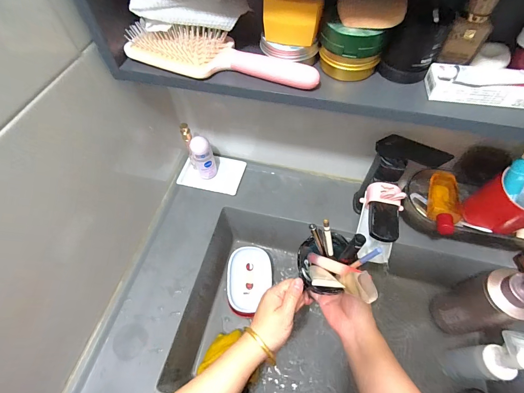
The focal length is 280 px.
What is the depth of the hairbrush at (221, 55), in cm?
32.1
